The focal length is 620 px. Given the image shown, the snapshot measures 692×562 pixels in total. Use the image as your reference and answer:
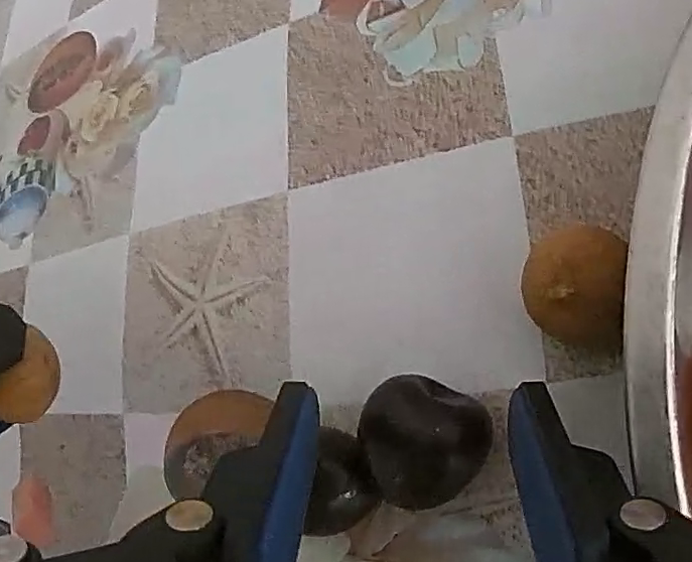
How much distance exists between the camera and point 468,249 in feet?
0.487

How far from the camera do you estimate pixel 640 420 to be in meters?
0.093

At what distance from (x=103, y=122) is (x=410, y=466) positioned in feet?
0.611

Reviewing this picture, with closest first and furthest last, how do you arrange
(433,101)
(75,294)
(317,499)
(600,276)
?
1. (600,276)
2. (317,499)
3. (433,101)
4. (75,294)

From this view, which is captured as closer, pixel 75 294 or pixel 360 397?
pixel 360 397

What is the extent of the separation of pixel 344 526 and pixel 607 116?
11.7 centimetres

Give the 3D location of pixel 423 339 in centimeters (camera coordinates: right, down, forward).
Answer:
(1.9, 1.4, 14.9)

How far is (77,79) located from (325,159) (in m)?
0.151

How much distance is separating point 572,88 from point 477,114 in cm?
2.6

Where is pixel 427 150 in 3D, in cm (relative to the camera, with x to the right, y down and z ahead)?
(2.1, -3.4, 15.9)

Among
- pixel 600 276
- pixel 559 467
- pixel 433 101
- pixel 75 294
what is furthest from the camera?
pixel 75 294

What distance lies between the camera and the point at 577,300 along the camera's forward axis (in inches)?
4.45

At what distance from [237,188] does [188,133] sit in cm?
3.4

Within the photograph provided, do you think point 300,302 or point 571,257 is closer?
point 571,257

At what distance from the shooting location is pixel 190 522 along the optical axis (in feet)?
0.256

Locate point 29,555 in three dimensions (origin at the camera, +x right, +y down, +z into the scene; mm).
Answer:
(-43, 37, 70)

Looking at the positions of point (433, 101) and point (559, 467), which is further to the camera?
point (433, 101)

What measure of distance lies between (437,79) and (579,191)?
0.052 meters

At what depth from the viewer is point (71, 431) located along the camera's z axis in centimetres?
20.4

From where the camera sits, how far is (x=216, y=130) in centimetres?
19.8

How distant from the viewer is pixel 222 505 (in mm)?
85

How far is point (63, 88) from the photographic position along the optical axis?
256 mm

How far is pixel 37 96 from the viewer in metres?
0.267
